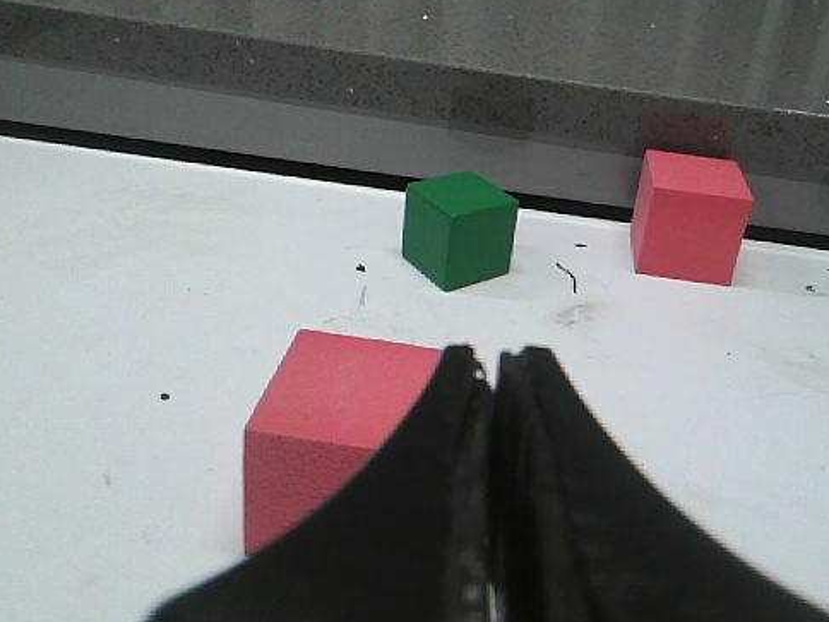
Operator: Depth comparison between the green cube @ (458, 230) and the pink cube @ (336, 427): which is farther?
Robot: green cube
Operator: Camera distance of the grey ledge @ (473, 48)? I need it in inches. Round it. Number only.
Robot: 23
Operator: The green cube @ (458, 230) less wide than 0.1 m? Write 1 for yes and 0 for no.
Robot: 1
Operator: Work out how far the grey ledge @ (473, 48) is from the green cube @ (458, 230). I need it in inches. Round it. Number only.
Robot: 7
